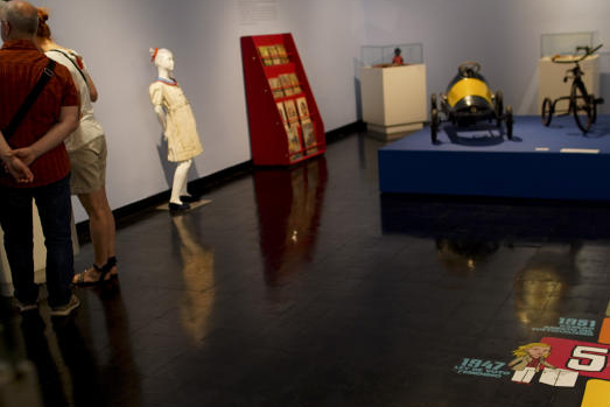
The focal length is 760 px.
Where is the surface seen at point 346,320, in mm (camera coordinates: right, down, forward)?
(248, 686, 4443)

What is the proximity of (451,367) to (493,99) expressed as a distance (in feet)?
17.4

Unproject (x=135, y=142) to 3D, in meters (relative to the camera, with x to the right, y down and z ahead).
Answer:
(-1.70, -0.60, 7.81)

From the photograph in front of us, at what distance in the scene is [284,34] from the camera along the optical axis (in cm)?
1045

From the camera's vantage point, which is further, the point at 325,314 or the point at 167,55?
the point at 167,55

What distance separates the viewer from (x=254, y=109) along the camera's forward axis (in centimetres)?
974

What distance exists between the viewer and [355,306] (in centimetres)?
465

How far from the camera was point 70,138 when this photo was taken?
17.0 feet

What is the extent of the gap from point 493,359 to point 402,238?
7.78ft

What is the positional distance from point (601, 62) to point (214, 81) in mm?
6018

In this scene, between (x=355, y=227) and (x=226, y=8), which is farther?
(x=226, y=8)

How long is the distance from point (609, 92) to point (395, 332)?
8.68 meters

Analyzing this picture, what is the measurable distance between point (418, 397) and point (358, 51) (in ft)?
32.5

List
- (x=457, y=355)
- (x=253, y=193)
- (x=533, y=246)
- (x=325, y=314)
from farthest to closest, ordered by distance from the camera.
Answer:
(x=253, y=193) > (x=533, y=246) > (x=325, y=314) > (x=457, y=355)

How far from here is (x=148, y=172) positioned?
801 cm

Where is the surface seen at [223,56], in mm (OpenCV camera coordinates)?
(-966, -1743, 9291)

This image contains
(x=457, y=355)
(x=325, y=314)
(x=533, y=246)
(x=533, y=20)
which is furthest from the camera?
(x=533, y=20)

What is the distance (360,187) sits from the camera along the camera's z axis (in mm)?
8175

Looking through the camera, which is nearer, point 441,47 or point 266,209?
point 266,209

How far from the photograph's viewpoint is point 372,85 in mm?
11647

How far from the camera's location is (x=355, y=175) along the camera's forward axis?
8844 mm

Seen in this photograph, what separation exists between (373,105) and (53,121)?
789 centimetres

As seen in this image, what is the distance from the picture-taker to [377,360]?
3.86 meters
